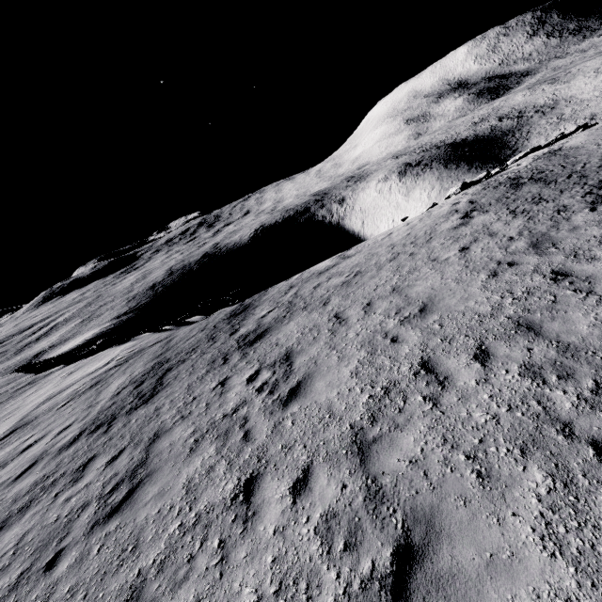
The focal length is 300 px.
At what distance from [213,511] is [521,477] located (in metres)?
4.74

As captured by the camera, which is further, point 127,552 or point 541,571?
point 127,552

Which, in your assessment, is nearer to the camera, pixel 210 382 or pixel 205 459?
pixel 205 459

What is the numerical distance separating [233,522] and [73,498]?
499cm

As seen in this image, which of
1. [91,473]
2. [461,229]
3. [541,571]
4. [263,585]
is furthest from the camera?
[461,229]

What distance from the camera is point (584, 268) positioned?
22.5 ft

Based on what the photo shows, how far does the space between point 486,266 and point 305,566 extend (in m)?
8.47

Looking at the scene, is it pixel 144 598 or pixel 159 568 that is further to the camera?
pixel 159 568

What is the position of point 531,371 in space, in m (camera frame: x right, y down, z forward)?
(3.90, 1.18, 5.08)

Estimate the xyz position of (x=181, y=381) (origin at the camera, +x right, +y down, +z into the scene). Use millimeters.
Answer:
(-4162, 2791, 10445)

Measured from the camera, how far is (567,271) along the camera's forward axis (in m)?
7.03

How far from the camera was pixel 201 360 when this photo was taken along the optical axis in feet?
37.1

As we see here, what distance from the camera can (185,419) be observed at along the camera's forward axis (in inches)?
323

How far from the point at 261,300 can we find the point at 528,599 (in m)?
13.3

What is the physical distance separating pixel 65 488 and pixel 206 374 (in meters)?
4.37

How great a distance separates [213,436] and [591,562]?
6.41 metres

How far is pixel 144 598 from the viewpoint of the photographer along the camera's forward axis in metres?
4.39

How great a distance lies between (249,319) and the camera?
43.4ft

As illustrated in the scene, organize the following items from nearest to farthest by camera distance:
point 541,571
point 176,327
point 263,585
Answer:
point 541,571
point 263,585
point 176,327

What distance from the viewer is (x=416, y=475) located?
435cm

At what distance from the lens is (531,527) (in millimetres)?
3338

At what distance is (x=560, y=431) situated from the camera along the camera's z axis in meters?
4.08

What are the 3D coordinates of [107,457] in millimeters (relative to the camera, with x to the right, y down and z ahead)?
(-5198, 4211, 8094)
